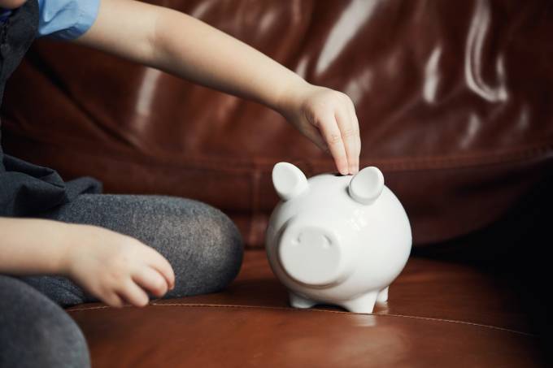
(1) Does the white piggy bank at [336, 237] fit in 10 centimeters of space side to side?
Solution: No
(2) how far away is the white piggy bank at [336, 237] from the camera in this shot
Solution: 111.8 centimeters
